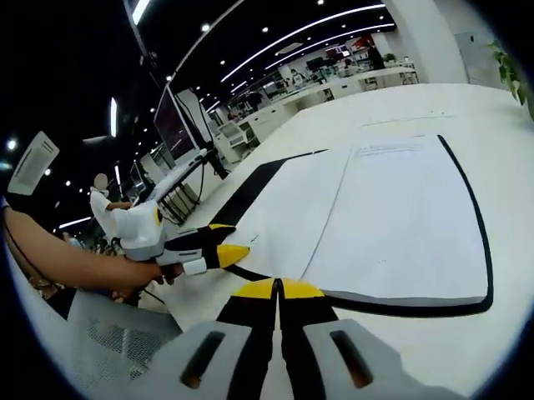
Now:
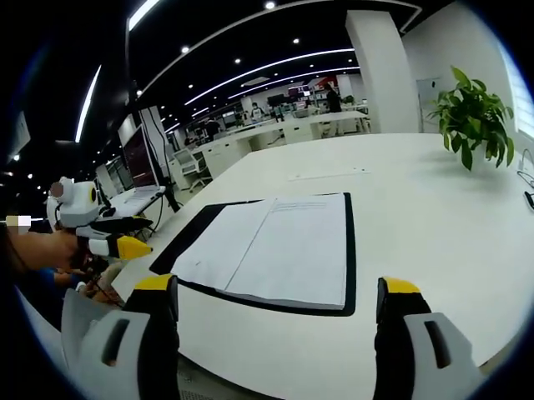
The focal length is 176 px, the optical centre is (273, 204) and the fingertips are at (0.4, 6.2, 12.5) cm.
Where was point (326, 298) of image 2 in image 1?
[466, 290]
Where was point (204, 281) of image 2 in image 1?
[266, 267]
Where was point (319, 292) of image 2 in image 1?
[459, 281]
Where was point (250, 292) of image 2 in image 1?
[350, 289]
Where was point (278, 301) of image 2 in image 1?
[399, 299]
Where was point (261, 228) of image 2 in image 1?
[344, 179]
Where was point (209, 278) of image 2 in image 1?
[272, 262]
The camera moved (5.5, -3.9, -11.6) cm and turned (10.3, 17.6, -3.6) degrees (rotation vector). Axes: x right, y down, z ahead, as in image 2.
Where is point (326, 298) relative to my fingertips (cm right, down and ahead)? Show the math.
Same point in image 1: (466, 290)
Lens distortion: too large to triangulate
Depth ≈ 20.3 cm
Right of the camera ≈ 7.0 cm
Down from the camera ≈ 12.6 cm
From the fingertips = (right, down, depth) - fingertips = (7.0, 12.6, 20.3) - (0.4, 6.2, 12.5) = (6.6, 6.4, 7.8) cm
Is that point where the fingertips would close? no
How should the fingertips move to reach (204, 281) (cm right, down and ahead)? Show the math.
Same point in image 1: (266, 267)
Lens distortion: too large to triangulate
Depth ≈ 29.3 cm
Right of the camera ≈ -13.1 cm
Down from the camera ≈ 14.6 cm
From the fingertips = (right, down, depth) - fingertips = (-13.1, 14.6, 29.3) - (0.4, 6.2, 12.5) = (-13.5, 8.4, 16.8) cm
Is that point where the fingertips would close? no
